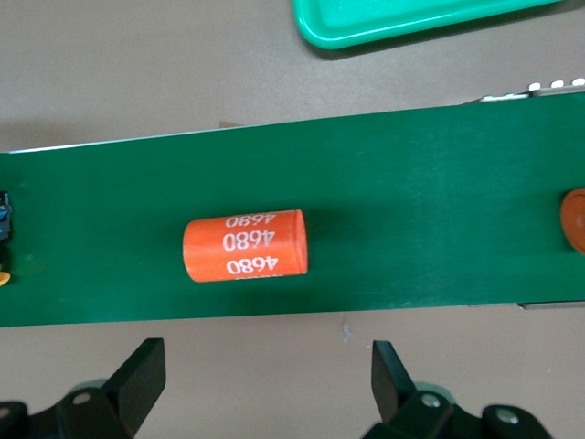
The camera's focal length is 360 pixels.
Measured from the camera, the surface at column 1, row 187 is 27.7 centimetres away.
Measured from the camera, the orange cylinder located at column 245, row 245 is 23.2 centimetres away.
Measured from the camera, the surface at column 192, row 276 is 24.6 centimetres away.
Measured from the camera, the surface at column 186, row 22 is 31.1 centimetres away.
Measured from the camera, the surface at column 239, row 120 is 32.5 centimetres away.
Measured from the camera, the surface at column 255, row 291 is 27.9 centimetres away.
